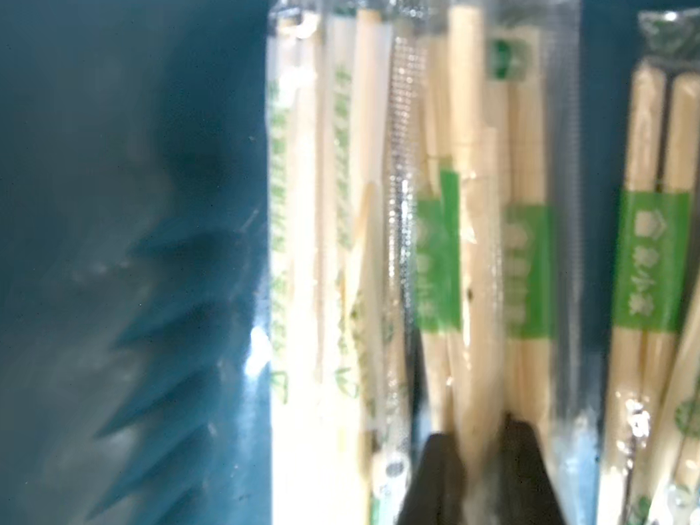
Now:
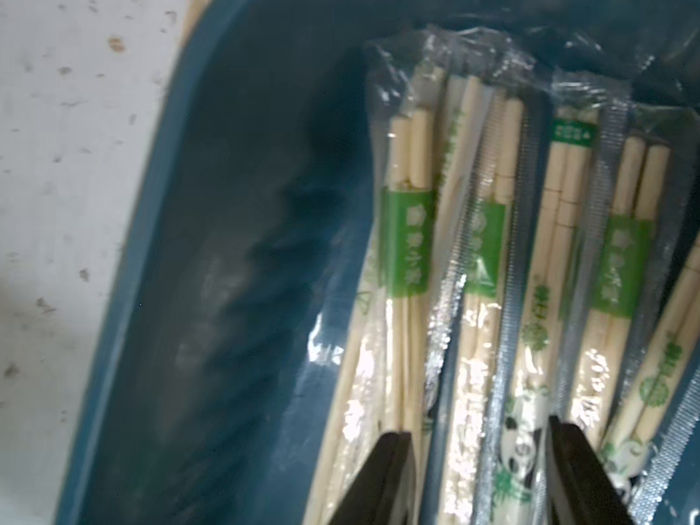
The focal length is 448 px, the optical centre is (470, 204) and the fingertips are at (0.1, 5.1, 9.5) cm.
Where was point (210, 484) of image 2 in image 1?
out of view
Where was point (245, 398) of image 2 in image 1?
[168, 524]
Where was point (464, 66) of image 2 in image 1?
out of view
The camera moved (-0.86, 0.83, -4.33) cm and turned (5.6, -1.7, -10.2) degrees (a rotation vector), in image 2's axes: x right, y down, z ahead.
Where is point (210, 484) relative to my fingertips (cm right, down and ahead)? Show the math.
In image 1: out of view, so can't triangulate
Depth by eye ≈ 13.7 cm
Right of the camera ≈ -8.0 cm
Down from the camera ≈ 8.0 cm
From the fingertips = (right, down, depth) - fingertips = (-8.0, 8.0, 13.7) - (0.1, 5.1, 9.5) = (-8.1, 2.9, 4.2) cm
If I closed now, would that point be between the fingertips? no
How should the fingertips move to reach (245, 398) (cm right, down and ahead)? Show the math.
In image 1: (168, 524)
Lens distortion: small
Without the rotation = (168, 524) rotated by (-5.6, 1.7, 10.2) degrees = (108, 524)
Shift in x = 108 - 245 = -137 px
Pixels from centre = 108 - 470 = -362 px
Depth = (focal length × move right - pixels from centre × move ahead) / shift = (448 × (-0.86) - (-362) × (-4.33)) / (-137) = (-385.28 - 1567.46) / (-137) = -1952.74 / (-137) = 14.3 cm
Right of the camera ≈ -7.2 cm
Down from the camera ≈ 5.8 cm
From the fingertips = (right, down, depth) - fingertips = (-7.2, 5.8, 14.3) - (0.1, 5.1, 9.5) = (-7.3, 0.7, 4.8) cm
If I closed now, would that point be between the fingertips? no
